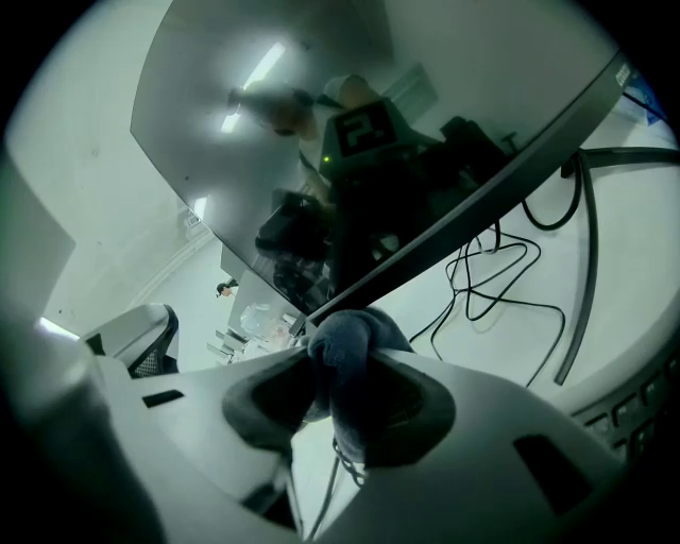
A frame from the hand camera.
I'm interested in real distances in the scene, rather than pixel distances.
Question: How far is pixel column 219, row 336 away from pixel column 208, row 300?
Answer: Around 1.13 metres, point to point.

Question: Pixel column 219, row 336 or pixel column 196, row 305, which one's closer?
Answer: Pixel column 219, row 336 is in front.

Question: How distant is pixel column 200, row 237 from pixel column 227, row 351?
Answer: I'd say 2.61 metres.

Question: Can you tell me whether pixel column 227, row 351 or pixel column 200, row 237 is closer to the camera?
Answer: Pretty sure it's pixel column 227, row 351.

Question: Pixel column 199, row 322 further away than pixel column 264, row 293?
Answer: yes

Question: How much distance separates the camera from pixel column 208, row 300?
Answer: Somewhere near 2.87 metres.

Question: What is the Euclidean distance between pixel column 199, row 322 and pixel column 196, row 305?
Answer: Best guess: 0.36 metres.

